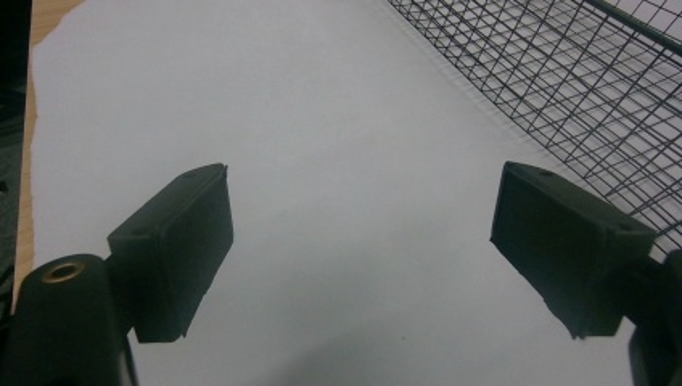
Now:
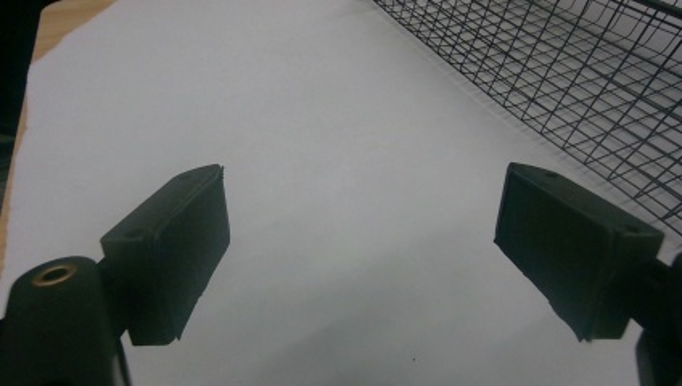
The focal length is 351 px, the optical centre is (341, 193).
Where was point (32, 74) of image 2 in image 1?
[35, 59]
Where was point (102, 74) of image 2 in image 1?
[105, 61]
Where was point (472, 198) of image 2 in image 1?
[458, 194]
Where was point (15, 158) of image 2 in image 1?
[30, 148]
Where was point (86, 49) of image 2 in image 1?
[87, 32]
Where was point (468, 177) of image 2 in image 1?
[457, 174]
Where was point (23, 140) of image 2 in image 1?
[35, 130]
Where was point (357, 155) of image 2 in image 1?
[354, 150]
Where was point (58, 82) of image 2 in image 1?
[63, 69]
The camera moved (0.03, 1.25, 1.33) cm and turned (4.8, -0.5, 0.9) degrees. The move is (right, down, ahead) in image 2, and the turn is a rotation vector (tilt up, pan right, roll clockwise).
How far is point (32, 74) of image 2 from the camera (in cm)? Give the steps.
Match in image 1: (35, 59)
Lens distortion: small
Without the rotation = (35, 59) rotated by (-4.8, 0.5, -0.9) degrees = (47, 97)
Shift in y = 97 - 74 = 23 px
Pixels from centre = 97 - 193 = -96 px
Depth = (focal length * move down - pixels from centre * move ahead) / shift = (351 * 1.25 - (-96) * 1.33) / 23 = (438.75 - (-127.68)) / 23 = 566.43 / 23 = 24.6 cm
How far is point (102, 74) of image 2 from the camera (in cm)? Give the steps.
Match in image 1: (105, 61)
Lens distortion: small
Without the rotation = (105, 61) rotated by (-4.8, 0.5, -0.9) degrees = (114, 98)
Shift in y = 98 - 74 = 24 px
Pixels from centre = 98 - 193 = -95 px
Depth = (focal length * move down - pixels from centre * move ahead) / shift = (351 * 1.25 - (-95) * 1.33) / 24 = (438.75 - (-126.35)) / 24 = 565.1 / 24 = 23.5 cm
